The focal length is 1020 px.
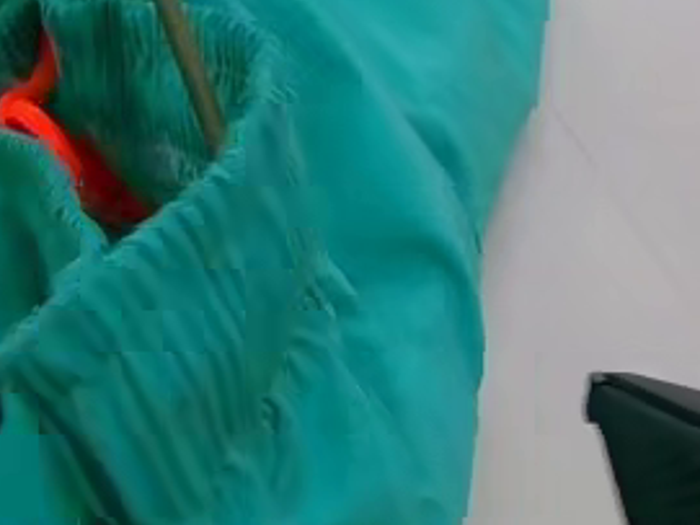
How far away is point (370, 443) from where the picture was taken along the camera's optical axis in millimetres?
194

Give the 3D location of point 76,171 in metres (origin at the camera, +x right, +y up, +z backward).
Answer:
(-0.059, 0.020, -0.215)

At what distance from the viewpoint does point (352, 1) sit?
33.1 cm

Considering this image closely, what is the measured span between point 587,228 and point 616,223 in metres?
0.014

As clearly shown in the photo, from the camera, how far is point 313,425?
188 millimetres

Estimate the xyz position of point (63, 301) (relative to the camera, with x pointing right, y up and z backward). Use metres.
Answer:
(-0.035, -0.005, -0.122)

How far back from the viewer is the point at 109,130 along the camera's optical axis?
218 mm

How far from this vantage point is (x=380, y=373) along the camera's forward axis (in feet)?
0.717

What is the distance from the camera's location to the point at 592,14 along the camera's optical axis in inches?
16.91

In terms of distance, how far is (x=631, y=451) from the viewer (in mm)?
102

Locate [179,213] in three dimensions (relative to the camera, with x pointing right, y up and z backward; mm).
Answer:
(-23, 7, -136)

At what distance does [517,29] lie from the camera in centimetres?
37.0

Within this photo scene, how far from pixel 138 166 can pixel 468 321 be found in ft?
0.290

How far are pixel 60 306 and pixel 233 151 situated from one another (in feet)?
0.143

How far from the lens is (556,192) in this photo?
1.161 ft
